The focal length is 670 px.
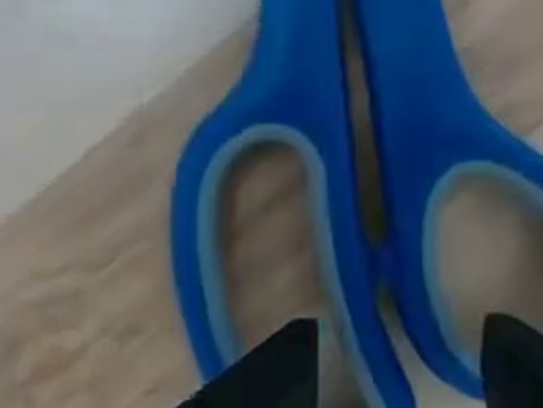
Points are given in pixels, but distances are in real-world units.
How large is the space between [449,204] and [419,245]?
0.012 meters

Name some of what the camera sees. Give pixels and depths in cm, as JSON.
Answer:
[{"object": "blue-handled scissors", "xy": [406, 167], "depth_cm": 11.0}]

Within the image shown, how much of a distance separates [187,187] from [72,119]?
0.023 meters

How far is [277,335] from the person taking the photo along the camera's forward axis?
0.097m

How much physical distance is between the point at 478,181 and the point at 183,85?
0.179ft

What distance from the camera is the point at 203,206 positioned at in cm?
11.4

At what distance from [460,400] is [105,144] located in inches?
3.22

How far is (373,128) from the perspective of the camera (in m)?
0.112

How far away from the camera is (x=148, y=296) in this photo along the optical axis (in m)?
0.123

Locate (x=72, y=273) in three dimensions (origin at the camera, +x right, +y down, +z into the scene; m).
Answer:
(-0.035, 0.013, 0.123)

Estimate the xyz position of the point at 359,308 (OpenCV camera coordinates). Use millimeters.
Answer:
(16, 18, 115)

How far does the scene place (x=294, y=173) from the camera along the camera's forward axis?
0.389ft

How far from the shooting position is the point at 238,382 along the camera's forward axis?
79mm

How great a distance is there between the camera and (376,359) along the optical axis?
11.7 cm

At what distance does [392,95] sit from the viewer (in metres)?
0.109
